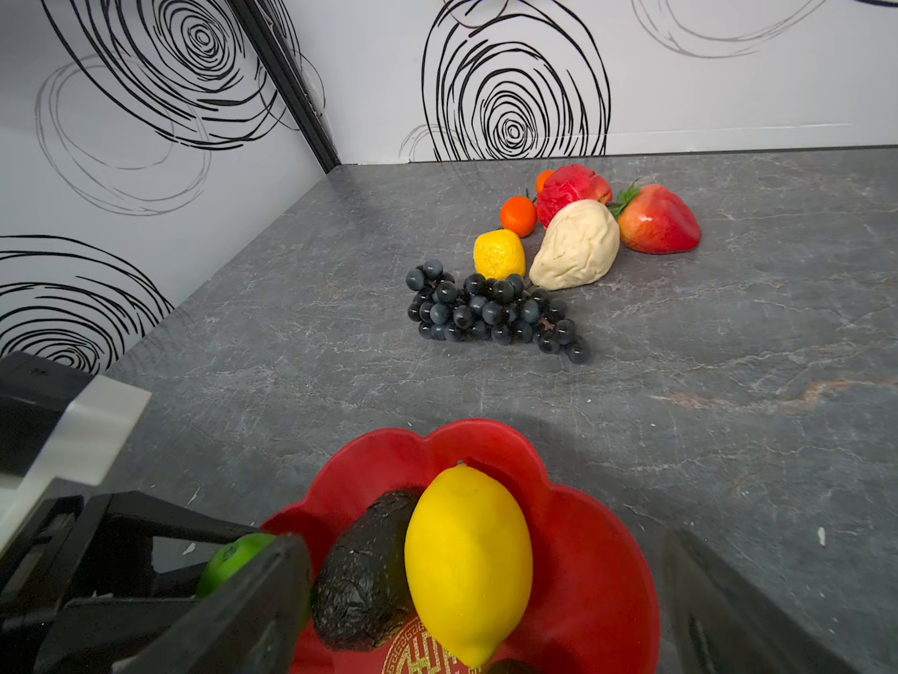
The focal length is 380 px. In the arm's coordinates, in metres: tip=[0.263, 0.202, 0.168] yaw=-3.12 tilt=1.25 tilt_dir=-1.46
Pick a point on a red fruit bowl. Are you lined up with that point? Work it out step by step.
Red fruit bowl: pixel (589, 625)
Going straight down, the gripper lands at: (563, 646)
Gap right in the image ≈ 0.015 m
Gap up in the image ≈ 0.006 m
Image right, in the arm's axes = (cos(yaw), sin(yaw)) = (cos(-3.12), sin(-3.12)) = (-1.000, -0.022)
Image up, in the arm's axes = (-sin(yaw), cos(yaw)) = (0.022, -1.000)
Move = gap right × image right + gap up × image up = 0.015 × (-1.000, -0.022) + 0.006 × (0.022, -1.000) = (-0.015, -0.006) m
New position = tip + move = (0.263, 0.202) + (-0.015, -0.006) = (0.248, 0.196) m
Length of the move = √((-0.015)² + (-0.006)²) = 0.016 m
Lined up (within 0.02 m)? 0.016 < 0.02, so yes
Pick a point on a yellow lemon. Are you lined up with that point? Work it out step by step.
Yellow lemon: pixel (466, 541)
Going straight down, the gripper lands at: (563, 646)
Gap right in the image ≈ -0.036 m
Gap up in the image ≈ 0.033 m
Image right, in the arm's axes = (cos(yaw), sin(yaw)) = (cos(-3.12), sin(-3.12)) = (-1.000, -0.022)
Image up, in the arm's axes = (-sin(yaw), cos(yaw)) = (0.022, -1.000)
Move = gap right × image right + gap up × image up = -0.036 × (-1.000, -0.022) + 0.033 × (0.022, -1.000) = (0.037, -0.032) m
New position = tip + move = (0.263, 0.202) + (0.037, -0.032) = (0.300, 0.170) m
Length of the move = √(0.037² + (-0.032)²) = 0.049 m
Lined up (within 0.02 m)? 0.049 ≥ 0.02, so no
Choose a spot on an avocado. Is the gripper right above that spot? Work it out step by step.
Avocado: pixel (361, 597)
Going straight down, the gripper lands at: (563, 646)
Gap right in the image ≈ -0.096 m
Gap up in the image ≈ 0.015 m
Image right, in the arm's axes = (cos(yaw), sin(yaw)) = (cos(-3.12), sin(-3.12)) = (-1.000, -0.022)
Image up, in the arm's axes = (-sin(yaw), cos(yaw)) = (0.022, -1.000)
Move = gap right × image right + gap up × image up = -0.096 × (-1.000, -0.022) + 0.015 × (0.022, -1.000) = (0.096, -0.013) m
New position = tip + move = (0.263, 0.202) + (0.096, -0.013) = (0.359, 0.189) m
Length of the move = √(0.096² + (-0.013)²) = 0.097 m
Lined up (within 0.02 m)? 0.097 ≥ 0.02, so no
